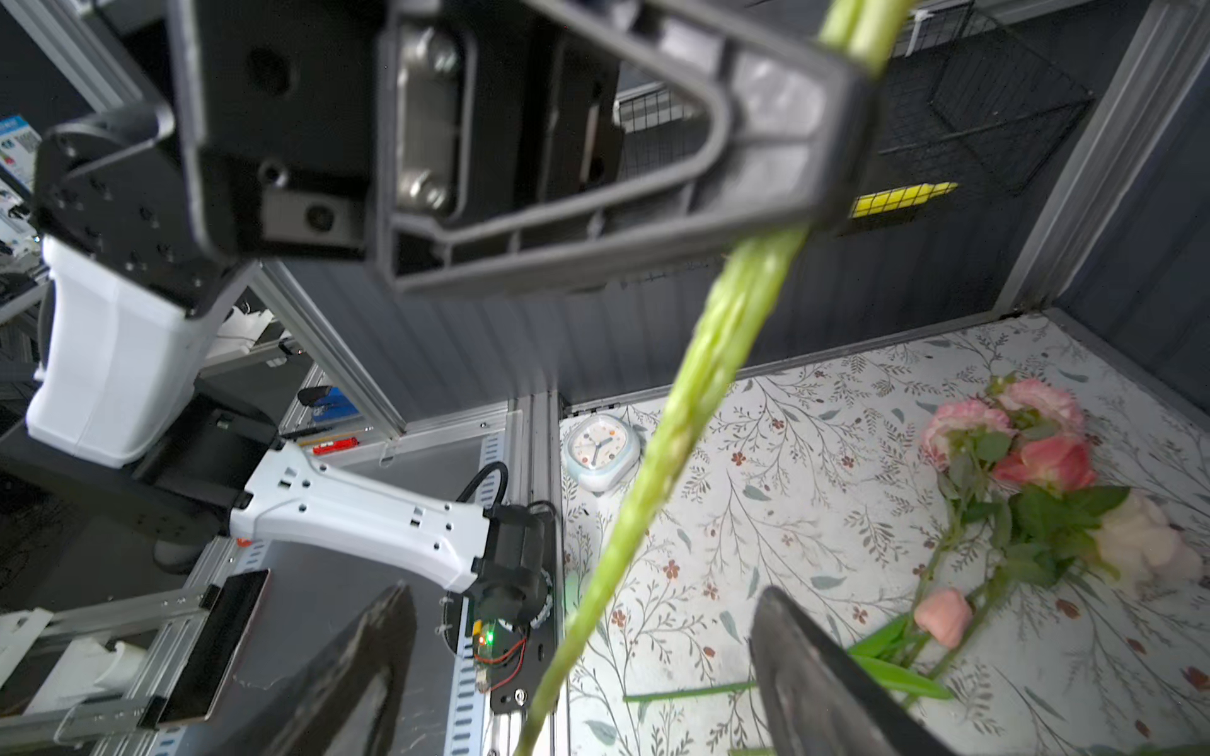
In reality, the clock is 4.0 in wide.
The distance between the lens and the tall peach-pink rose at column 960, row 416 is 18.5 in.
